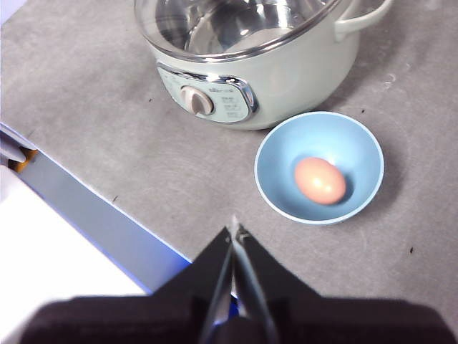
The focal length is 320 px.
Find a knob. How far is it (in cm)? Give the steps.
Pixel: (197, 103)
Edge pixels: (180, 94), (211, 109)
Span in pixels = sqrt((211 - 180)^2 + (109 - 94)^2) = 34 px
True span: about 3.9 cm
Depth = focal length * true span / span in pixels = 320 * 3.9 / 34 = 36.7 cm
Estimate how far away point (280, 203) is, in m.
0.32
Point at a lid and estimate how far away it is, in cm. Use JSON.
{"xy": [193, 30], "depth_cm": 43.2}
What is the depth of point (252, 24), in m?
0.47
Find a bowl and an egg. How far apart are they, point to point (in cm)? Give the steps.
Bowl: pixel (331, 136), depth: about 35.1 cm
Egg: pixel (320, 180), depth: about 32.1 cm
Difference across the image: about 5.1 cm
Depth difference = 35.1 - 32.1 = 3.0 cm
Straight-line distance = sqrt(difference across the image^2 + depth difference^2) = sqrt(5.1^2 + 3.0^2) = 5.9 cm
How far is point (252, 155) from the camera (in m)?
0.40
